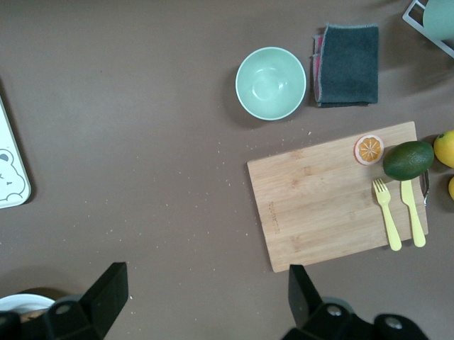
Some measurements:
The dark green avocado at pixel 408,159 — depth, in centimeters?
It's about 47.0 cm away.

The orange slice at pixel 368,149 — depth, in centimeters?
It's about 52.1 cm away.

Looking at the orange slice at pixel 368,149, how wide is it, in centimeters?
That'd be about 5.8 cm.

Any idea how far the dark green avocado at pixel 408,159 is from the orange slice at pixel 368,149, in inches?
Close to 2.8 in.

